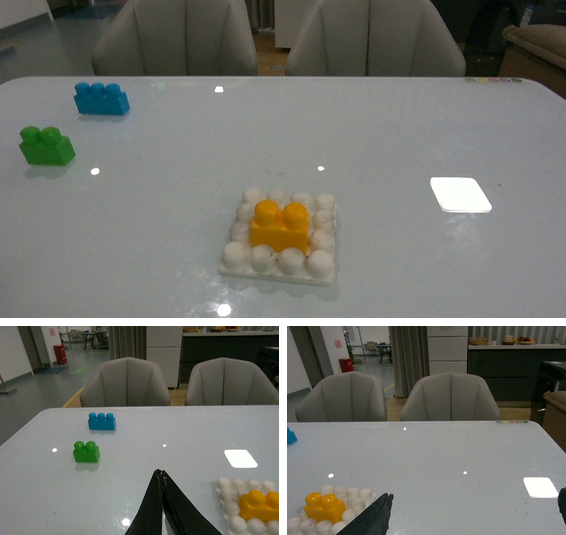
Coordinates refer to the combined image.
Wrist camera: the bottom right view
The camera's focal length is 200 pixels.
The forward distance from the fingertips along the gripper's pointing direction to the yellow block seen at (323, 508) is 19.5 cm.
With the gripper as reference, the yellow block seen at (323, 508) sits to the left.
